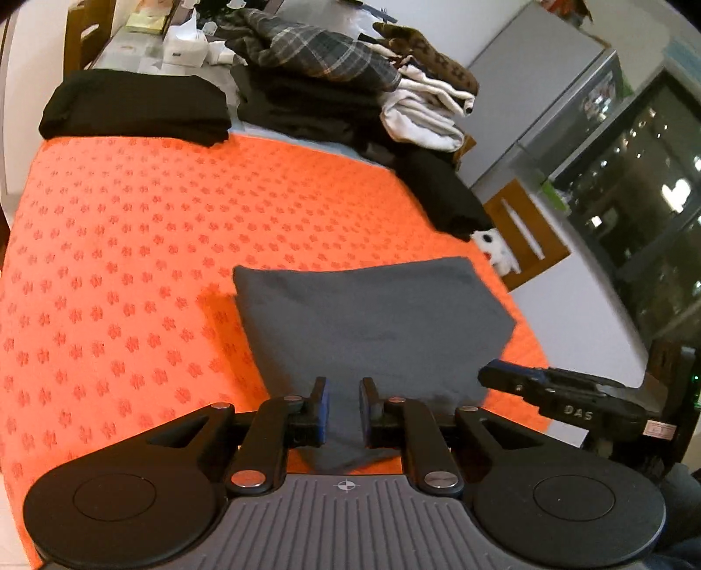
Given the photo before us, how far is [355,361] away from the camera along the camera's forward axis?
0.281 m

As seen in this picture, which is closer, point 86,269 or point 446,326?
point 86,269

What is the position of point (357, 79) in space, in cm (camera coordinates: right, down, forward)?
(1.7, -36.9, 44.4)

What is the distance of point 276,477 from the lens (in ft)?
0.198

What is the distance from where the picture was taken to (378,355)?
0.993 feet

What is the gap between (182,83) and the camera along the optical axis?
35.3 centimetres

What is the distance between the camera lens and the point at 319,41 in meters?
0.377

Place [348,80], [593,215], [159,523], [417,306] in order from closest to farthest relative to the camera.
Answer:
[159,523], [417,306], [348,80], [593,215]

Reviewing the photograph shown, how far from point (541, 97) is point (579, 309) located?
113.7 cm

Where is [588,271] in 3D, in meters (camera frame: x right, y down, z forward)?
(1.340, -0.192, 1.454)

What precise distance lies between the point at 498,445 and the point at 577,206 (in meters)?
2.068

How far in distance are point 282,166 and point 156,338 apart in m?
0.318

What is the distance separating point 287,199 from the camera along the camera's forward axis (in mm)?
393

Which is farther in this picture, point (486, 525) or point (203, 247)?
point (203, 247)

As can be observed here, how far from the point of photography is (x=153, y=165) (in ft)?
0.975

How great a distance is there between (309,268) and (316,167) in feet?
0.741

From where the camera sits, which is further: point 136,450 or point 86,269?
point 86,269

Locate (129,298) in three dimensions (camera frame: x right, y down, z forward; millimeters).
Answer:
(-166, -6, 212)

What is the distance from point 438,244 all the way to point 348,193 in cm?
19.0

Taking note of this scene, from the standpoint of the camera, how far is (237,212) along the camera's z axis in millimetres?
331

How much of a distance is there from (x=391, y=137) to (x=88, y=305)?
605mm

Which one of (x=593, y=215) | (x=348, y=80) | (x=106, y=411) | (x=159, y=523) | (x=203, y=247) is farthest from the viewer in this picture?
(x=593, y=215)

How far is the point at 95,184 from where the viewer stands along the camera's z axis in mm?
239
